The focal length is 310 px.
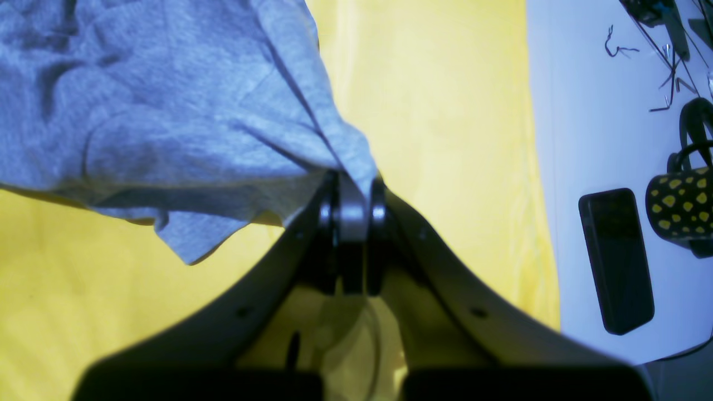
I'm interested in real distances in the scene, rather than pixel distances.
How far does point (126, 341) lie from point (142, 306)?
22mm

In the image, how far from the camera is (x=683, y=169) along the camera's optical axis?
1.207ft

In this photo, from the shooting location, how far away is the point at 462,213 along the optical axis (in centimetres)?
26.1

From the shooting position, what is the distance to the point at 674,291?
34.0 cm

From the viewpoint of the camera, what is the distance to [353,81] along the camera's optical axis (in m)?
0.244

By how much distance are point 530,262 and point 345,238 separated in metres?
0.242

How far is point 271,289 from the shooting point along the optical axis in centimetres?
6.4

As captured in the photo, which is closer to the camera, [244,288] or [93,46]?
[244,288]

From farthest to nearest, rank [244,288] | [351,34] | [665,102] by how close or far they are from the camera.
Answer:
[665,102] > [351,34] > [244,288]

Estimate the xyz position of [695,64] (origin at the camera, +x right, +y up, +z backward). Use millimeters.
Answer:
(465, 187, -408)

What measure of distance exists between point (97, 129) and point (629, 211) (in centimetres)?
45.7

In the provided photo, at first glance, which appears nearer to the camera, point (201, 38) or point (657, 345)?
point (201, 38)

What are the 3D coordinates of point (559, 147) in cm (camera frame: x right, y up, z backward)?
(20.6, 5.4, -30.8)

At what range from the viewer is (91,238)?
187 millimetres

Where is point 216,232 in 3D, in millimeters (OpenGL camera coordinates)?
(-85, -19, -186)

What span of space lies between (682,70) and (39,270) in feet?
2.270

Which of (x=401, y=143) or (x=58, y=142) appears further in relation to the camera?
(x=401, y=143)

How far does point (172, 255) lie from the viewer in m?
0.196

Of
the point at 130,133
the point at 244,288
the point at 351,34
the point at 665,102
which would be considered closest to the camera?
the point at 244,288

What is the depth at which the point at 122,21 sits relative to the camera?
0.155 meters

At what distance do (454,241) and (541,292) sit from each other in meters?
0.099

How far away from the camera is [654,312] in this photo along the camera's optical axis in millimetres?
326

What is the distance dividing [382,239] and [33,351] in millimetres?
221
